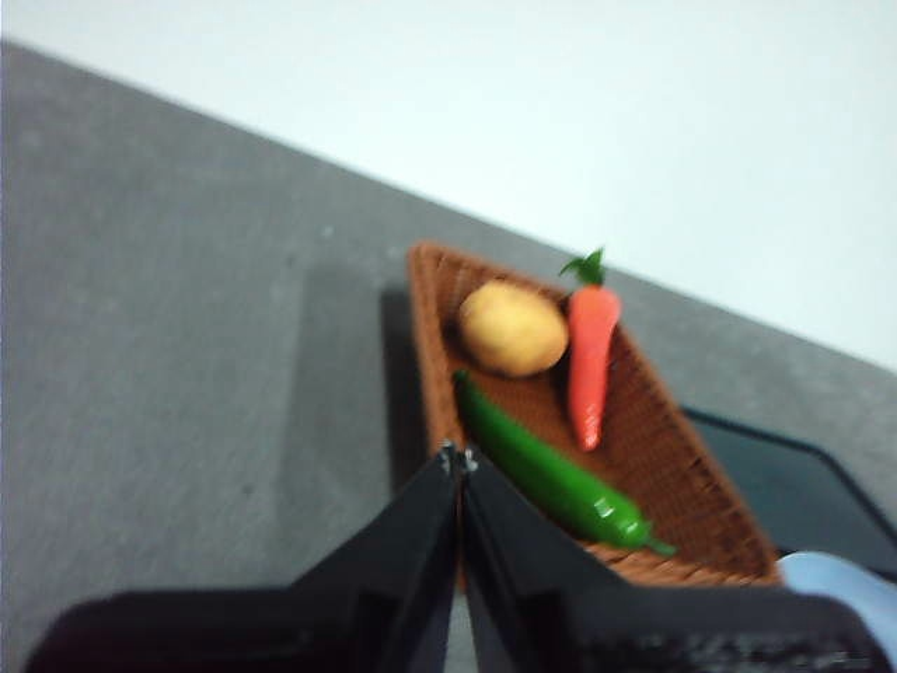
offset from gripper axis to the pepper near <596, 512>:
7.4 cm right, then 13.7 cm down
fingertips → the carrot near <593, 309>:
37.5 cm
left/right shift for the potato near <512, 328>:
3.6 cm right
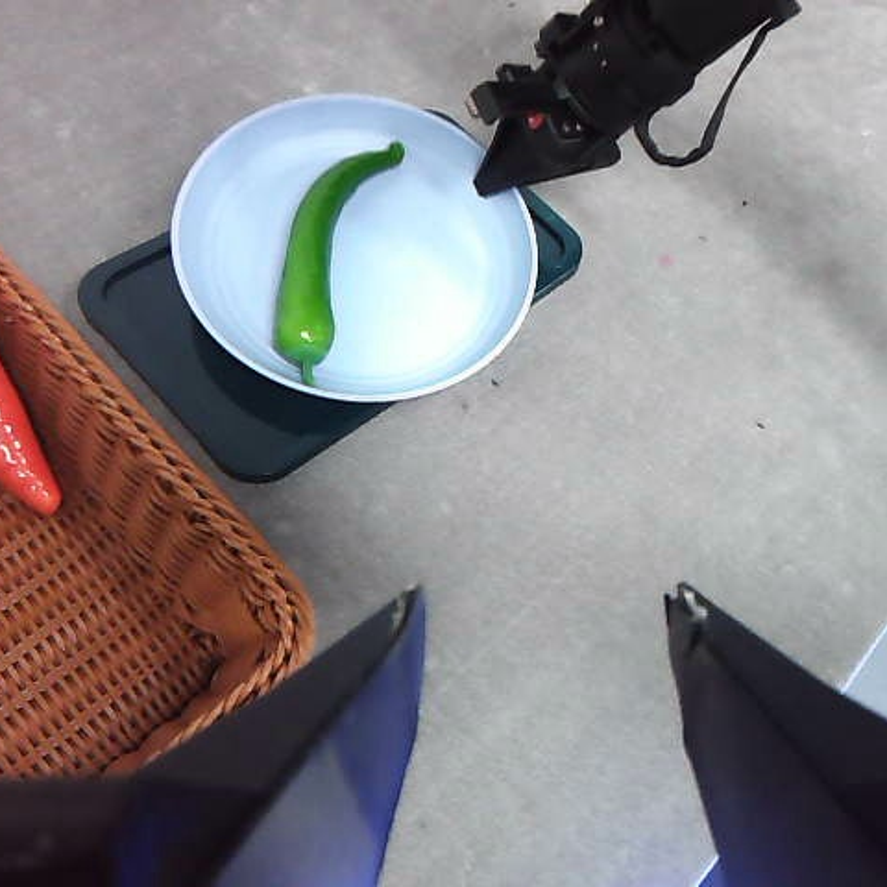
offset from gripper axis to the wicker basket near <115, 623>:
19.5 cm left, then 13.7 cm down
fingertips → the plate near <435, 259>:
42.0 cm
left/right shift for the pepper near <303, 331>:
13.0 cm left
